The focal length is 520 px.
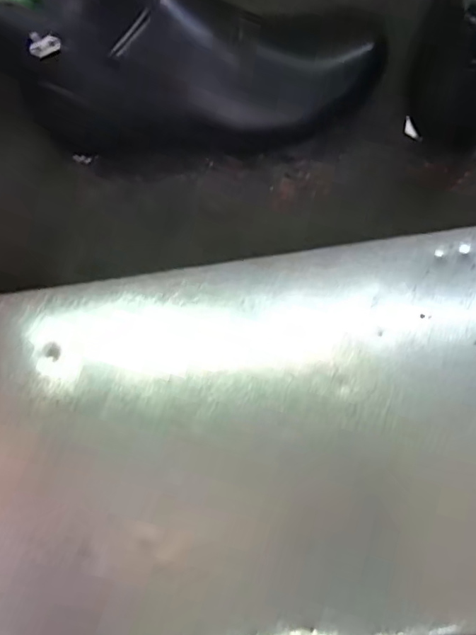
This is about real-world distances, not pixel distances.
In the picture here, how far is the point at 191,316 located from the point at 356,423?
0.385 ft

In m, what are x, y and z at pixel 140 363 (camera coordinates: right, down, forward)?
(-0.057, 0.029, 0.315)

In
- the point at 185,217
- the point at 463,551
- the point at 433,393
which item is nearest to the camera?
the point at 463,551

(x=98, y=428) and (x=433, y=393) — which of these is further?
(x=98, y=428)

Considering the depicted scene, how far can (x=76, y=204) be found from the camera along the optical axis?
1.321 feet

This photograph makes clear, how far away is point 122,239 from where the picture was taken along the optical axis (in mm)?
389

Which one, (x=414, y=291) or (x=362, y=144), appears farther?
(x=362, y=144)

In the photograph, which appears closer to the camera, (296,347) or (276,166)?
(296,347)

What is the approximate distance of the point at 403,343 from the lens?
292 mm

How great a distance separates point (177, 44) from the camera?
34.4cm

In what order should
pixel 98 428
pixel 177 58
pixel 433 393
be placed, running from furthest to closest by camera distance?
pixel 177 58, pixel 98 428, pixel 433 393

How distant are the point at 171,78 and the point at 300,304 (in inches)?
6.84

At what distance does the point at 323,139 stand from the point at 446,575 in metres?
0.29

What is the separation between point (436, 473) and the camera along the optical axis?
0.872 ft

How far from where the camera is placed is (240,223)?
38.8cm

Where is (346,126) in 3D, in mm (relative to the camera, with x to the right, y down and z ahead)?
(77, -132, 368)

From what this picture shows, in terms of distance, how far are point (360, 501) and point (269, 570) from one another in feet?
0.20

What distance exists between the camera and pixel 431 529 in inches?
10.12

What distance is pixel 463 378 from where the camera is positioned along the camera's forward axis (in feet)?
0.92

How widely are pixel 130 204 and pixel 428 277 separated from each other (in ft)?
0.71

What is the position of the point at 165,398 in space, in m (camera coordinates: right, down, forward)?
(-0.041, 0.048, 0.306)

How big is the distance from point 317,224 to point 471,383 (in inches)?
6.33

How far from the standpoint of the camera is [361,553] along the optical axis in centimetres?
26.2
